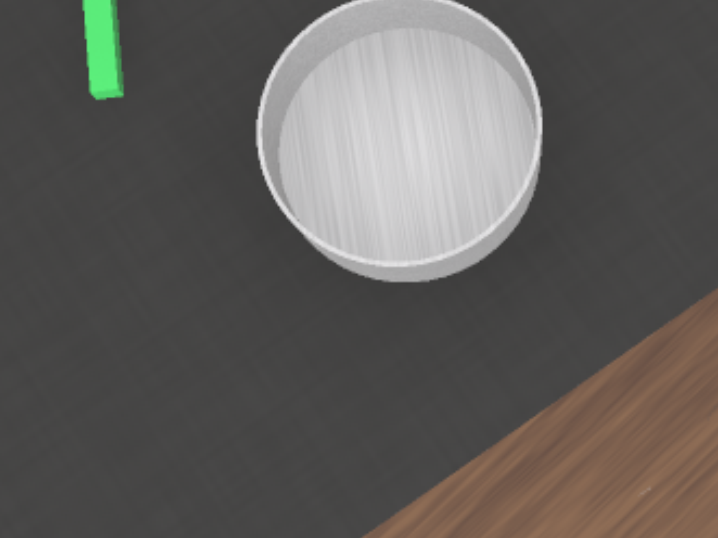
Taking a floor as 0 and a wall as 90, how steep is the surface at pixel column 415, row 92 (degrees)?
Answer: 0 degrees
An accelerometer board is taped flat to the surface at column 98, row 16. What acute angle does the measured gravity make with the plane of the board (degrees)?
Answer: 89 degrees
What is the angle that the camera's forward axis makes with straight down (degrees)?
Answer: 14 degrees
